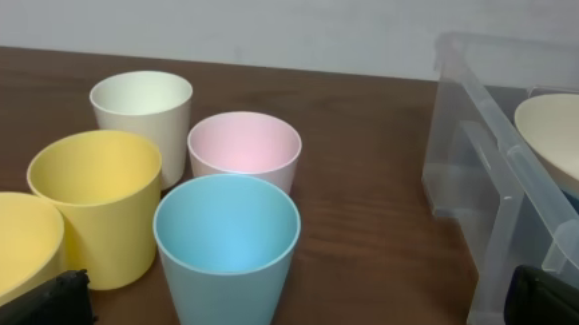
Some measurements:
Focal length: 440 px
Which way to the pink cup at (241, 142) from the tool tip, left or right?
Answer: left
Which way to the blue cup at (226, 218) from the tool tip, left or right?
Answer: left
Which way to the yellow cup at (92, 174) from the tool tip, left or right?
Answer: left
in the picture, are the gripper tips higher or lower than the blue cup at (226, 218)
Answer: lower
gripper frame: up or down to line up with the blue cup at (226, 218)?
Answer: down
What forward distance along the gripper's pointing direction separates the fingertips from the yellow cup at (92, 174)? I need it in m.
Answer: 0.18 m
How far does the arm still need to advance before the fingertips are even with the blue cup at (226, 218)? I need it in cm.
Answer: 15 cm
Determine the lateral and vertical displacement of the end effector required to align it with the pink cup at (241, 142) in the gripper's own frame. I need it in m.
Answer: 0.04 m to the left, 0.08 m down
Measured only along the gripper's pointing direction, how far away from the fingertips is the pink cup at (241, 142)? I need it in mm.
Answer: 228 mm
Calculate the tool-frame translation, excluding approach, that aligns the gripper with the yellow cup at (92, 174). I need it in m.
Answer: 0.14 m to the left, 0.08 m down
